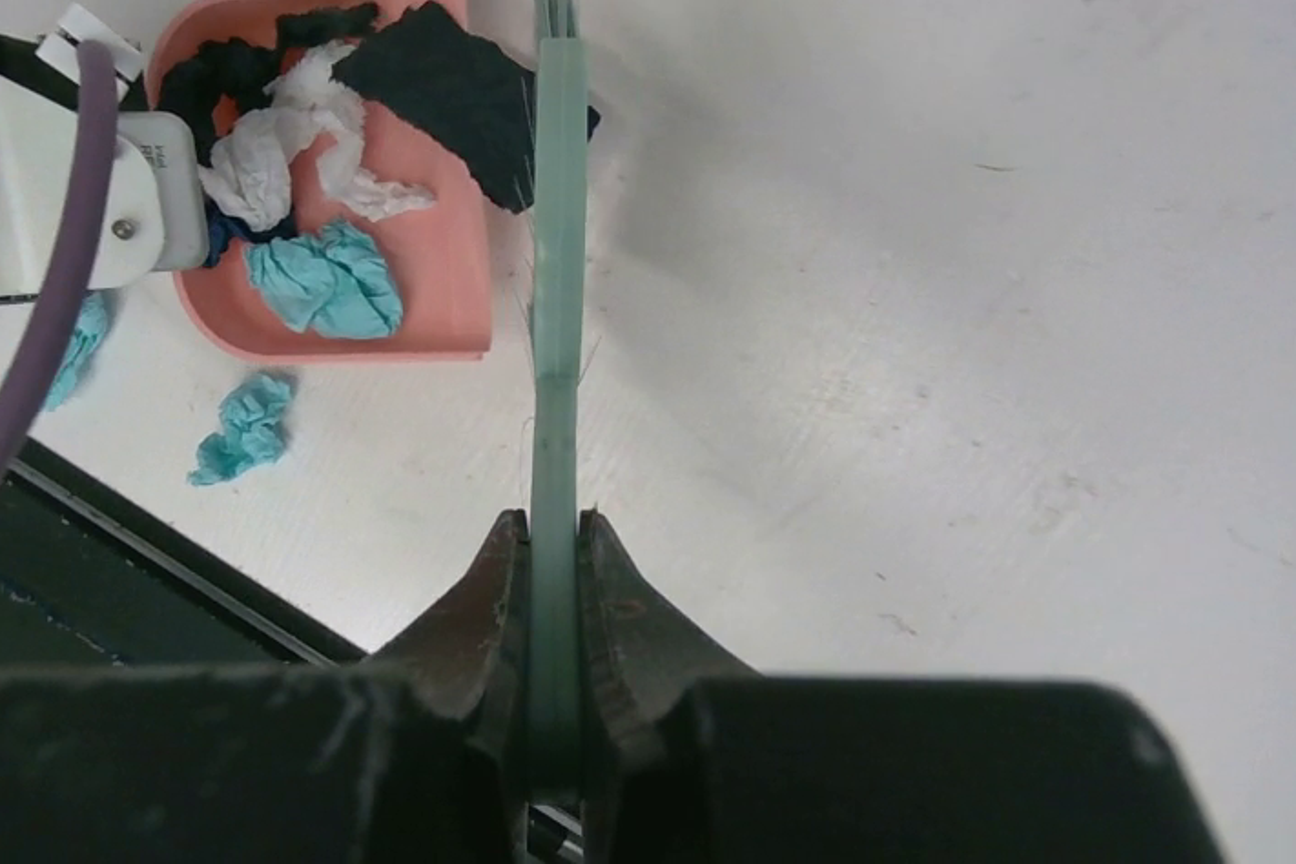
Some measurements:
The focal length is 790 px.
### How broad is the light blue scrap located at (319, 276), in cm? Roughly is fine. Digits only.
5

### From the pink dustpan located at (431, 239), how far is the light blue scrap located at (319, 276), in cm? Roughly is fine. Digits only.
5

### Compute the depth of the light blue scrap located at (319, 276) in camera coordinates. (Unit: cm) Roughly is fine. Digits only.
33

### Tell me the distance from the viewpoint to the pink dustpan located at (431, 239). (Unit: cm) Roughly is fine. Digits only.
35

